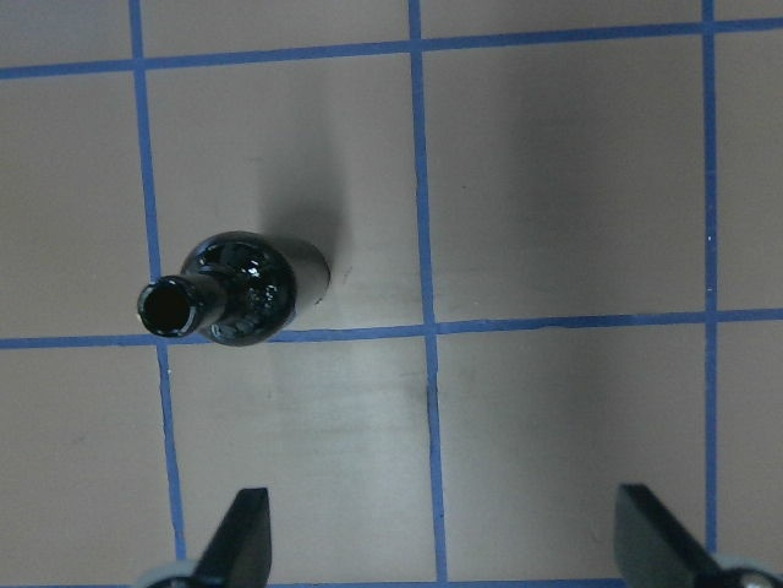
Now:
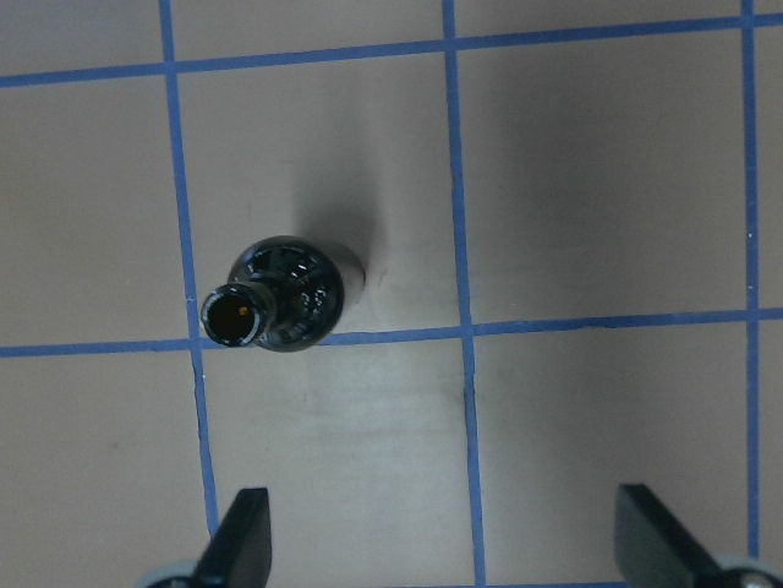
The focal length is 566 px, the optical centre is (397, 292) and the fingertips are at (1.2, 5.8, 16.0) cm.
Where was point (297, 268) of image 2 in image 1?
[249, 263]
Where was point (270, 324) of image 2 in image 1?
[219, 317]
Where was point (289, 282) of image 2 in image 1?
[238, 277]
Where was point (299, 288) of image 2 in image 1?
[247, 283]
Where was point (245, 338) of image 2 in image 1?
[180, 330]
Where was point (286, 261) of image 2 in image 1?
[238, 256]
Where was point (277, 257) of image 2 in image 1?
[229, 252]
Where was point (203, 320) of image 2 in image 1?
[140, 311]
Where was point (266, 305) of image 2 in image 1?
[202, 298]
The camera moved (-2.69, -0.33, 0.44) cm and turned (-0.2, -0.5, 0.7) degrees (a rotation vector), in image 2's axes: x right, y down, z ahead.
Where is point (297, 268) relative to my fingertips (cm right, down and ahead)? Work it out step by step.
In image 1: (249, 263)
Lens distortion: small
Corrected for the turn = (249, 263) rotated by (0.2, 0.5, -0.7) degrees = (254, 263)
Disparity in x = 254 - 297 = -43 px
Pixels from centre = 254 - 397 = -143 px
Depth = (focal length * move right - pixels from centre * move ahead) / disparity = (566 * (-2.69) - (-143) * 0.44) / (-43) = (-1522.54 - (-62.92)) / (-43) = -1459.62 / (-43) = 33.9 cm
Right of the camera = (x - centre x) * depth / focal length = (297 - 397) * 33.9 / 566 = -6.0 cm
Down from the camera = (y - centre y) * depth / focal length = (268 - 292) * 33.9 / 566 = -1.4 cm
Offset = (right, down, depth) - fingertips = (-6.0, -1.4, 33.9) - (1.2, 5.8, 16.0) = (-7.2, -7.2, 17.9) cm
Between the fingers? no
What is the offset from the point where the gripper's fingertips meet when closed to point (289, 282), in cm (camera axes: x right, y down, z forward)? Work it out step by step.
In image 1: (238, 277)
Lens distortion: small
Corrected for the turn = (238, 277) rotated by (0.2, 0.5, -0.7) degrees = (243, 277)
Disparity in x = 243 - 289 = -46 px
Pixels from centre = 243 - 397 = -154 px
Depth = (focal length * move right - pixels from centre * move ahead) / disparity = (566 * (-2.69) - (-154) * 0.44) / (-46) = (-1522.54 - (-67.76)) / (-46) = -1454.78 / (-46) = 31.6 cm
Right of the camera = (x - centre x) * depth / focal length = (289 - 397) * 31.6 / 566 = -6.0 cm
Down from the camera = (y - centre y) * depth / focal length = (282 - 292) * 31.6 / 566 = -0.6 cm
Offset = (right, down, depth) - fingertips = (-6.0, -0.6, 31.6) - (1.2, 5.8, 16.0) = (-7.2, -6.4, 15.6) cm
Between the fingers? no
